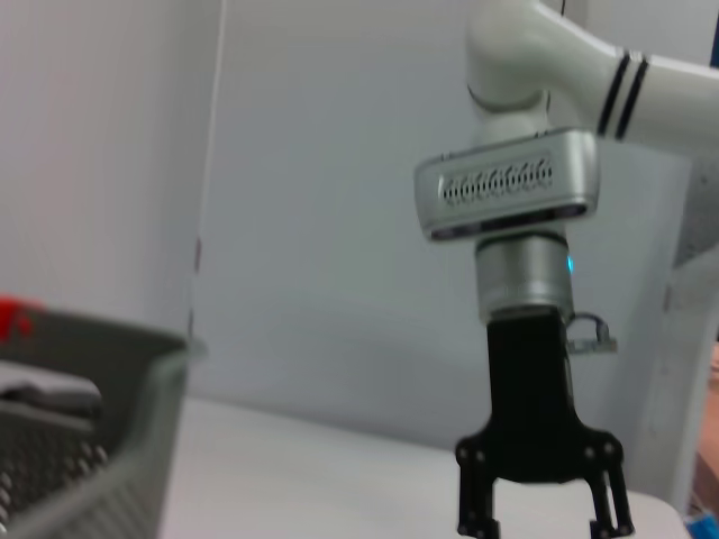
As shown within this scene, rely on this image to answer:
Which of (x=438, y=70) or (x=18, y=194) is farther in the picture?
(x=438, y=70)

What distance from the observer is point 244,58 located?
81.6 centimetres

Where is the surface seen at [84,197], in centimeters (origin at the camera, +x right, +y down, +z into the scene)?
(-24.4, -7.1, 63.0)

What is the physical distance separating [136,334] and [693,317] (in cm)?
148.9

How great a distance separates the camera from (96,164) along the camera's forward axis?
0.640 m

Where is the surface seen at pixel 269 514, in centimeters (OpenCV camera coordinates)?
(-6.9, 20.1, 57.3)

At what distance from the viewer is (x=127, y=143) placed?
68.2 cm

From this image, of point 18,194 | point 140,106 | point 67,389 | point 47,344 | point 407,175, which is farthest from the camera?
point 407,175

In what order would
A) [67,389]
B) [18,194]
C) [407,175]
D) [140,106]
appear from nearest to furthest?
1. [67,389]
2. [18,194]
3. [140,106]
4. [407,175]

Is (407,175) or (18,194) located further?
(407,175)

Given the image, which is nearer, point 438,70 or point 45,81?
point 45,81

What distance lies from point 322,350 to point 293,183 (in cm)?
20.6

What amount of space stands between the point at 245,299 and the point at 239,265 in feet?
0.139

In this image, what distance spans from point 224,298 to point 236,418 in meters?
0.150

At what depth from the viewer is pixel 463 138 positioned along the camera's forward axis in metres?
0.780

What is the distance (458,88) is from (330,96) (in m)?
0.148

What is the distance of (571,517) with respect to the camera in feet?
2.135

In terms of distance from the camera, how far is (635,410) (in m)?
0.978

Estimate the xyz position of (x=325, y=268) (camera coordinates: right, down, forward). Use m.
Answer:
(-0.033, -0.006, 0.824)

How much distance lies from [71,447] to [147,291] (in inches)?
15.42

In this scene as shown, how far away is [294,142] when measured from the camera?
0.815m

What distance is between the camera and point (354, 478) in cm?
67.1

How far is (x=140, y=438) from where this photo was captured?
0.278 m
